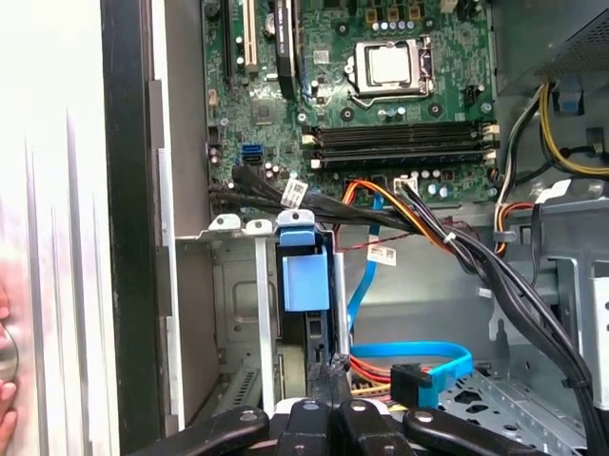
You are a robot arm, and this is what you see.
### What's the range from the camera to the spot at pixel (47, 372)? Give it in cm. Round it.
34 cm.

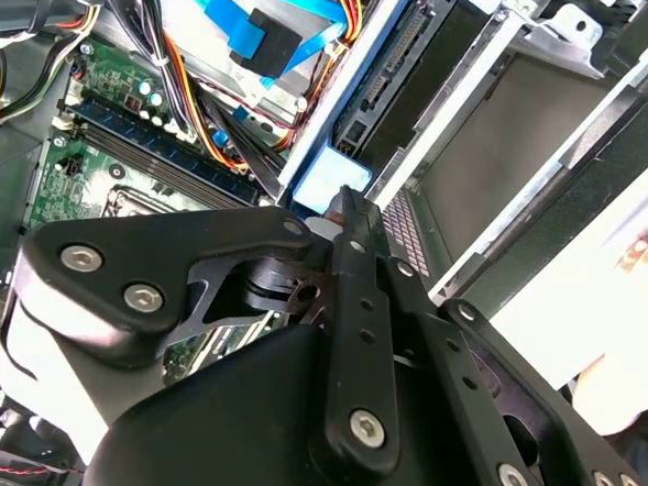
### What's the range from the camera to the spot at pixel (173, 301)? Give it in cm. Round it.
8 cm.

